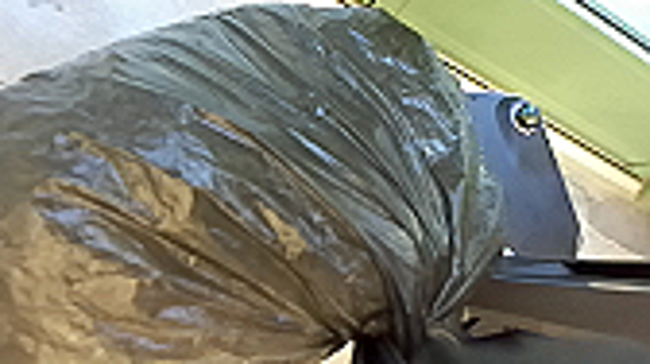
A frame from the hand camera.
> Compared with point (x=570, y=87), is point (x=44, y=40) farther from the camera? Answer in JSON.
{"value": false}
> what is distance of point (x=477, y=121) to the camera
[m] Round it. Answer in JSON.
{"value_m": 0.60}
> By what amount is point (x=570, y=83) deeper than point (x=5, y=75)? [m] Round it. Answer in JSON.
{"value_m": 0.29}
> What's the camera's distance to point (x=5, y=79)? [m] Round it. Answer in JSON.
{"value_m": 0.67}
